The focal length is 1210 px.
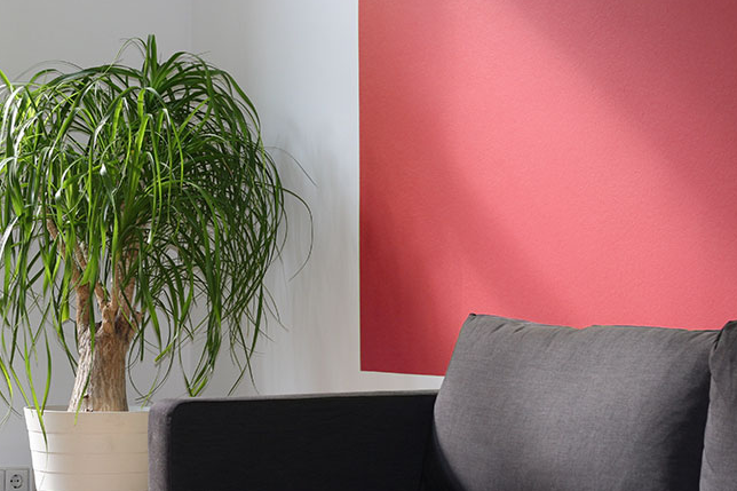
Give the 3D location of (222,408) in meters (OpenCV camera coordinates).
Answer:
(-0.32, 0.36, 2.66)

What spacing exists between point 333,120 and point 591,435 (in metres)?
1.72

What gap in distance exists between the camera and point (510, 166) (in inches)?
122

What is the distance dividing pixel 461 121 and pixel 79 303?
4.02 feet

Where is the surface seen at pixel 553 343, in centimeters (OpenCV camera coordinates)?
(39, 21, 255)

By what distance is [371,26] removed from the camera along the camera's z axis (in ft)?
11.9

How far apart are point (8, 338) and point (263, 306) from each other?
0.90 m

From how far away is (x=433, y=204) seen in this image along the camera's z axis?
11.0 ft

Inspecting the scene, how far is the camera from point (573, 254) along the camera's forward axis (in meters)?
2.92

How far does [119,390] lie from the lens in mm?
3478

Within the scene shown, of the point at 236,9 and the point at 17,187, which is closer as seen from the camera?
the point at 17,187

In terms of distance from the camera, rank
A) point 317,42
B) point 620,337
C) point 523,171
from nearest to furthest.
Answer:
point 620,337 < point 523,171 < point 317,42

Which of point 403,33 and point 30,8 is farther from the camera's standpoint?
point 30,8

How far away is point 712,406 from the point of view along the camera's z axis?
2.15 meters

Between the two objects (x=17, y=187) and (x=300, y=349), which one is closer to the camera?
(x=17, y=187)

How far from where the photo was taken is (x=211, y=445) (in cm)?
263

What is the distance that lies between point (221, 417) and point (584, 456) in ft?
2.65

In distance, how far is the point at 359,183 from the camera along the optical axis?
3656 mm

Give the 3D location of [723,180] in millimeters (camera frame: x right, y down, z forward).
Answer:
(743, -136, 2552)

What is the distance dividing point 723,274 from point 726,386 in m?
0.48

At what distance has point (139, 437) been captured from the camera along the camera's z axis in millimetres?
3406

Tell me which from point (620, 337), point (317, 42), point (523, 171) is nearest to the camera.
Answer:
point (620, 337)

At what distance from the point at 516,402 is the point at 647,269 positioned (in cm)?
46
